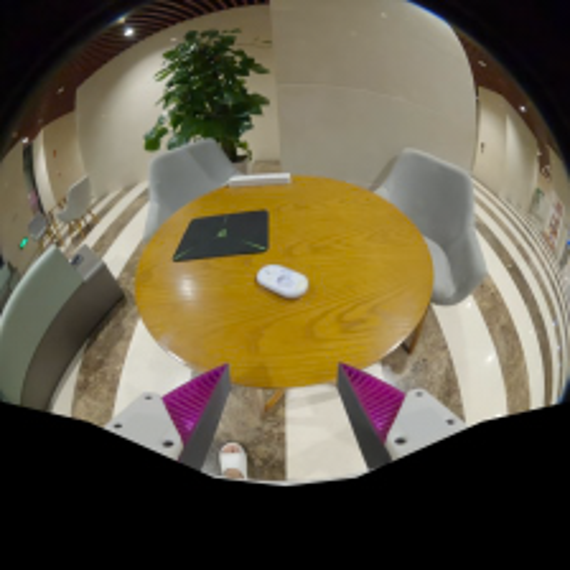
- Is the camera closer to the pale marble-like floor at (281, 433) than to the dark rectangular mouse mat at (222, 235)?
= no
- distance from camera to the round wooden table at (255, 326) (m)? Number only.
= 0.383
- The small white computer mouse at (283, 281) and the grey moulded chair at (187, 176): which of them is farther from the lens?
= grey moulded chair
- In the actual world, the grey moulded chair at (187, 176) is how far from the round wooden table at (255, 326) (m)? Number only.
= 1.214
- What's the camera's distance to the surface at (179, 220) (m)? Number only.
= 0.653
